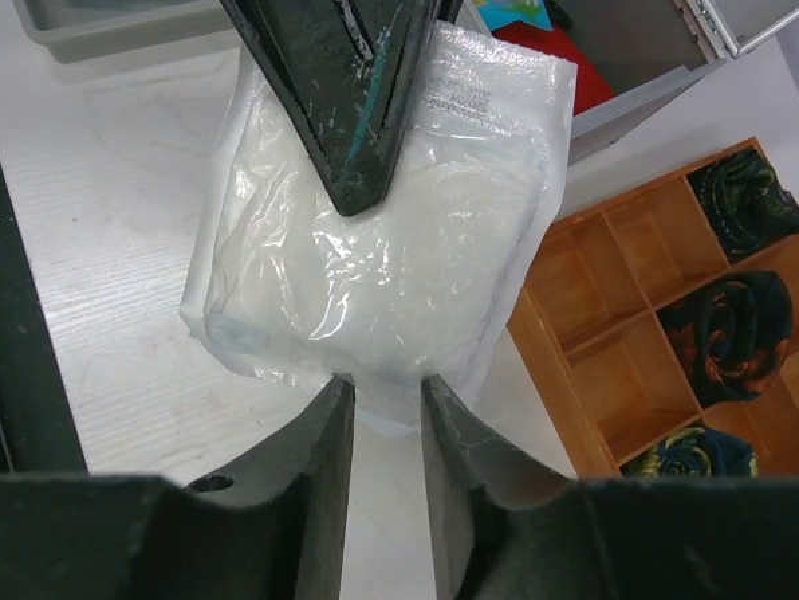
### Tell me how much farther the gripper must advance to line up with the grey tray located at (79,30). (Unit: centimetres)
27.4 cm.

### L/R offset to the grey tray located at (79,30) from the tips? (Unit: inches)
Around 7.8 in to the left.

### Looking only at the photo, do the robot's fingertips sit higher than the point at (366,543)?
Yes.

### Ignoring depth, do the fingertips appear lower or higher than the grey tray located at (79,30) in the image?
The fingertips are lower in the image.

